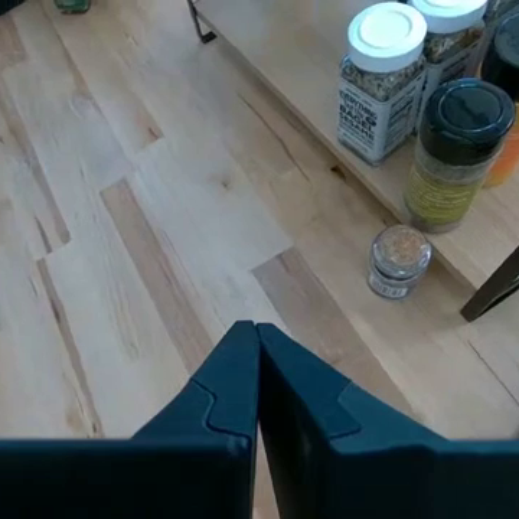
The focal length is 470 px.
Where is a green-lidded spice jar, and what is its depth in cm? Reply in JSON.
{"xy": [467, 121], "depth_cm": 24.2}
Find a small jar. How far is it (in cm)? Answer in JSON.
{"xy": [400, 251], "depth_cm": 32.0}
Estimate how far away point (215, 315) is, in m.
0.392
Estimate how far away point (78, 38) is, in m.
0.576
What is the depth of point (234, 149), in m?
0.455
